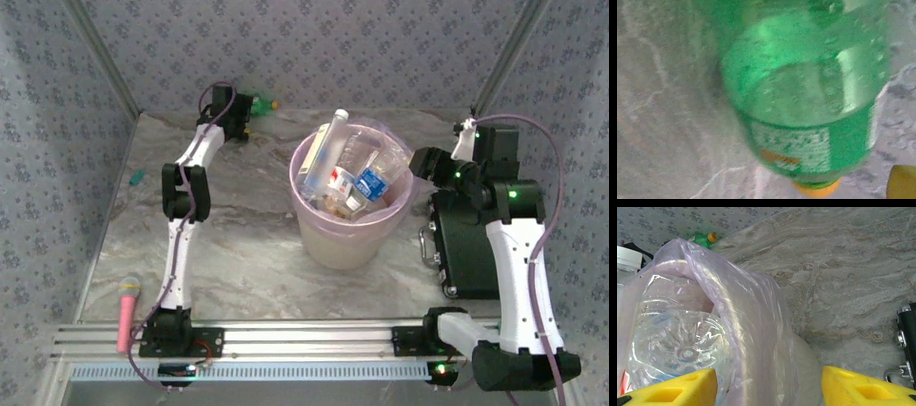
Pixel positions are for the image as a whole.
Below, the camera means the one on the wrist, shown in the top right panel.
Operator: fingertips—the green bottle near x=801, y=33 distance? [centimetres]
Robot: The gap is 4.7cm.
